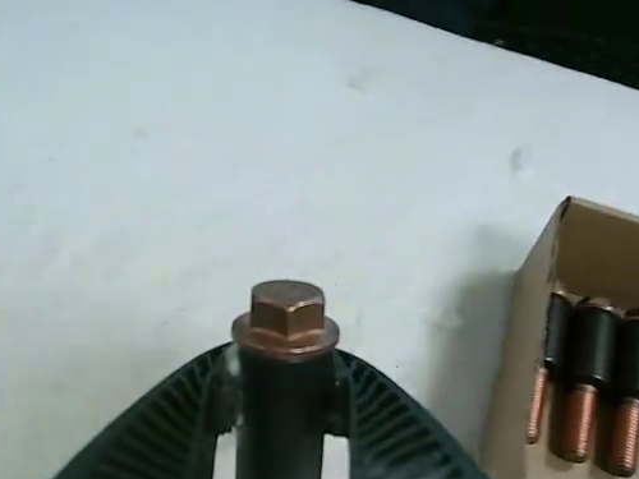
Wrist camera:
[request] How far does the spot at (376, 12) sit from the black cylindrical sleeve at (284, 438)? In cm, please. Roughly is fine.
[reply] 38 cm
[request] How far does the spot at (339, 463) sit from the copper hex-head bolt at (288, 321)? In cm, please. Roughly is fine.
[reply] 12 cm
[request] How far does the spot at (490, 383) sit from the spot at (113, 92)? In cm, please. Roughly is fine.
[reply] 26 cm
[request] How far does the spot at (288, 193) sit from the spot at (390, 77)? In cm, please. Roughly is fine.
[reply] 13 cm
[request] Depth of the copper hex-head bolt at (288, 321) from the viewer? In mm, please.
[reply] 116 mm
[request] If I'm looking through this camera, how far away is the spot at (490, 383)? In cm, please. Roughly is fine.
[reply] 24 cm
